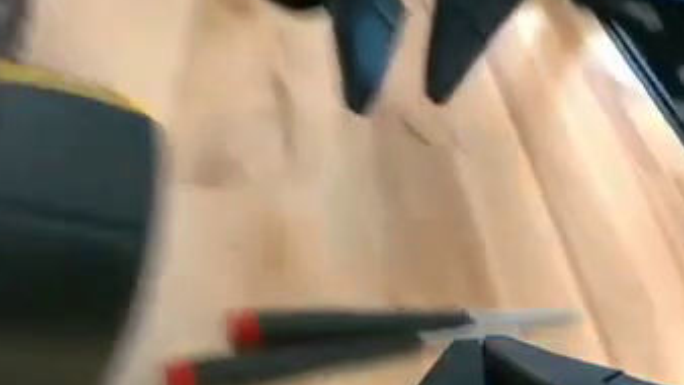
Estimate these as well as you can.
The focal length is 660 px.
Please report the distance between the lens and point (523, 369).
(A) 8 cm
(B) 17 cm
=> A
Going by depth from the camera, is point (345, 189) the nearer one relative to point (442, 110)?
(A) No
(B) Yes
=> B
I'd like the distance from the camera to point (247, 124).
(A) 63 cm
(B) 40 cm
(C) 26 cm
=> B
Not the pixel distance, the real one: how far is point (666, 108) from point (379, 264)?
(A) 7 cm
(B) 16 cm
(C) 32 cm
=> C
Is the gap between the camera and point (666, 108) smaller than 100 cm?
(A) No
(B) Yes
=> B
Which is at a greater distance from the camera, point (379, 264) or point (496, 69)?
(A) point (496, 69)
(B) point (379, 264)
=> A
